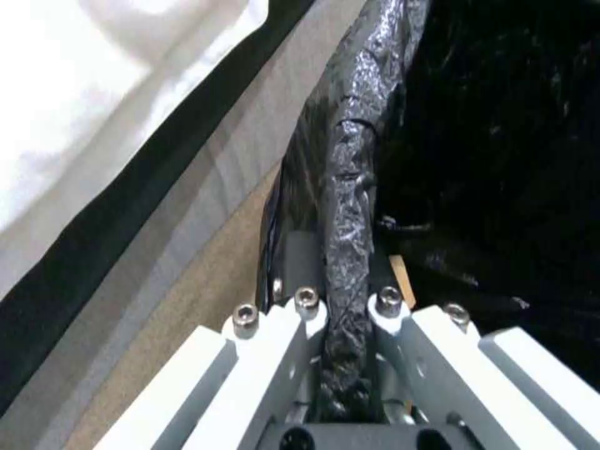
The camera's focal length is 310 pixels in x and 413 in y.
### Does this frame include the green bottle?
No

